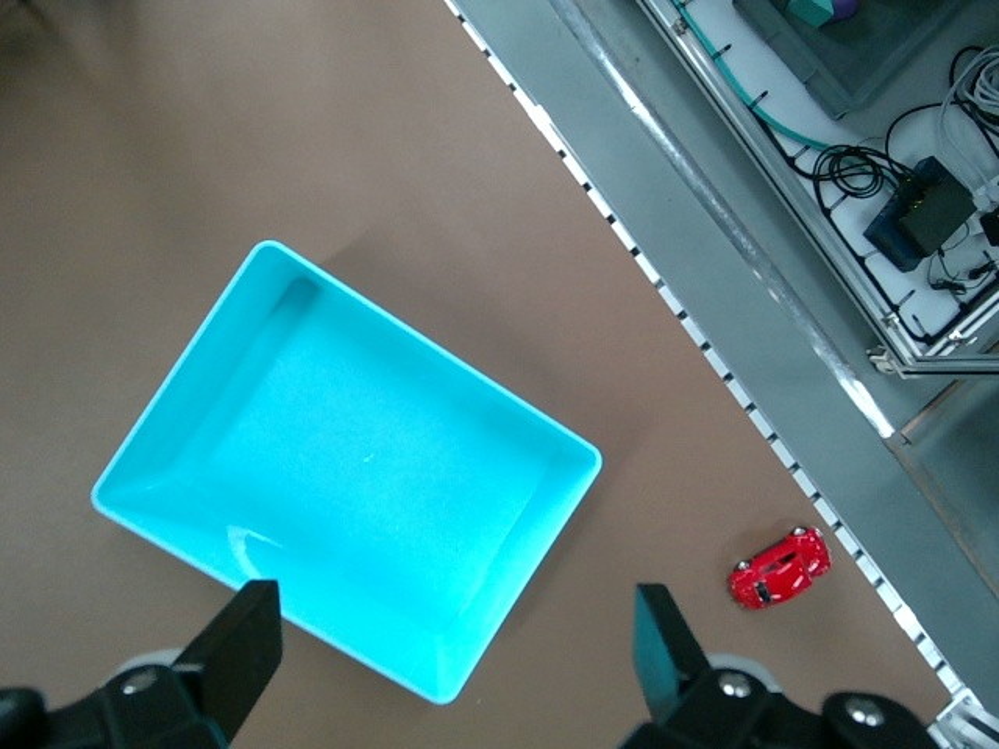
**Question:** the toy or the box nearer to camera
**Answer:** The box.

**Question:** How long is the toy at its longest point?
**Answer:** Approximately 10.6 centimetres.

